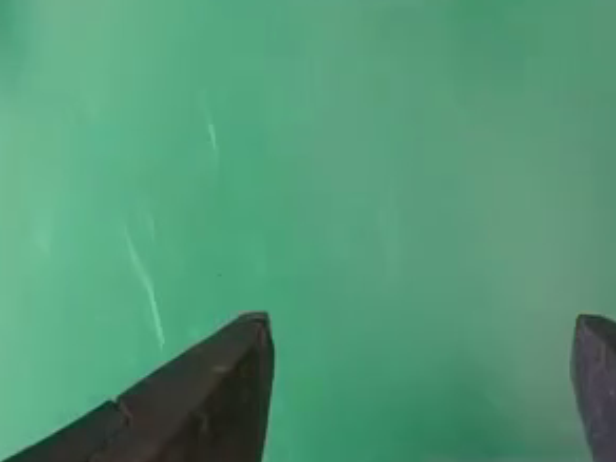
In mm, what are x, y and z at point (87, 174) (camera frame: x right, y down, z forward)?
(-87, -23, 279)

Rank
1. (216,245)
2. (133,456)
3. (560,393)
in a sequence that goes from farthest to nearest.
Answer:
(216,245) > (560,393) > (133,456)

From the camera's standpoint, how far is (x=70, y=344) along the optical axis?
0.865 feet

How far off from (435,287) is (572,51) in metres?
0.104

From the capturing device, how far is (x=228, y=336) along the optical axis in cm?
9.7

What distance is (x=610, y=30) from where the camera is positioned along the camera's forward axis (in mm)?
248

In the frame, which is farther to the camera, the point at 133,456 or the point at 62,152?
the point at 62,152

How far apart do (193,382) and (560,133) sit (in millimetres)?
201

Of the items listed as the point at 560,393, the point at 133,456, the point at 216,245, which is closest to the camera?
the point at 133,456

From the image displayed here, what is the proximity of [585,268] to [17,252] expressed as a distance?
21.5 centimetres

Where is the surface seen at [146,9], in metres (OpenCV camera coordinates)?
(-0.067, -0.093, 0.291)

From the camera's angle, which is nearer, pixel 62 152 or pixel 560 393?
pixel 560 393

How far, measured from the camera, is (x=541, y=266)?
23.5 cm

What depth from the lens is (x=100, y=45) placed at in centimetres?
29.1

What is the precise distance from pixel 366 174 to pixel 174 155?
0.077 m

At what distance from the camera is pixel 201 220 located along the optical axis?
26.4 cm

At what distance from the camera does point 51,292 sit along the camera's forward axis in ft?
0.885

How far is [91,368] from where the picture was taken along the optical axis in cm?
26.0

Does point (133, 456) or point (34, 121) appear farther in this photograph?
point (34, 121)

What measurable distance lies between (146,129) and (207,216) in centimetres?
4.6

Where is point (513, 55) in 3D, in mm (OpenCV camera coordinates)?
(79, -67, 254)

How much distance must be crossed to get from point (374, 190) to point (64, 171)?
0.125 meters

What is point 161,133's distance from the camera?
276 mm
